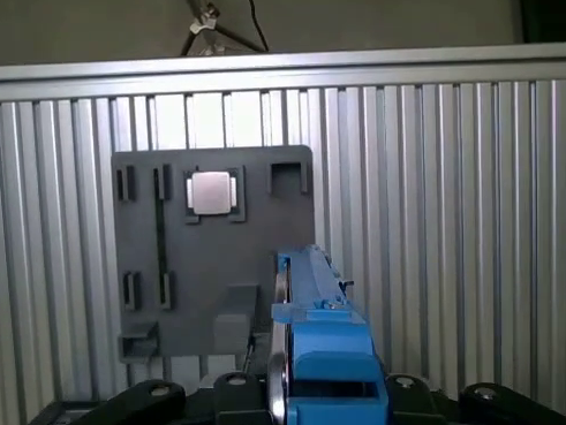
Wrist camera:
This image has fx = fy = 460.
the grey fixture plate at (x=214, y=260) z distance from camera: 0.467 metres
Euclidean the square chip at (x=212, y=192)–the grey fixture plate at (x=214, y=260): 0.071 metres
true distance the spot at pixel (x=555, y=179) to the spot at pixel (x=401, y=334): 0.229 metres
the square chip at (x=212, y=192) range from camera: 0.450 metres
